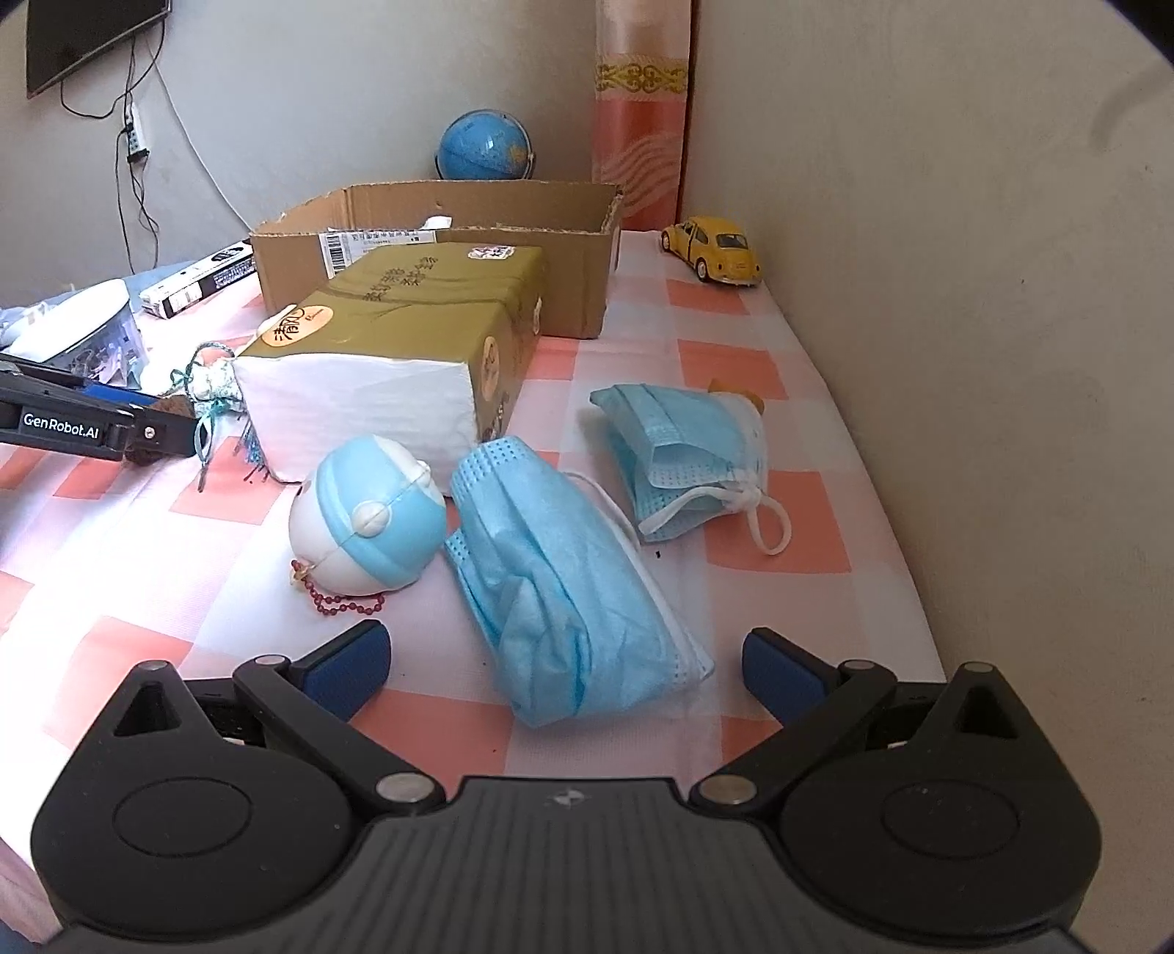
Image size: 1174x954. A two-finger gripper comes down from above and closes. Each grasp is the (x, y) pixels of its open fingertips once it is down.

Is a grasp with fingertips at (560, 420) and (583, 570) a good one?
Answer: No

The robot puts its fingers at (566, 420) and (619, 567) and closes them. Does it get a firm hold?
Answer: No

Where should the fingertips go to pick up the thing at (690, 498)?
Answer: [[580, 468], [773, 462]]

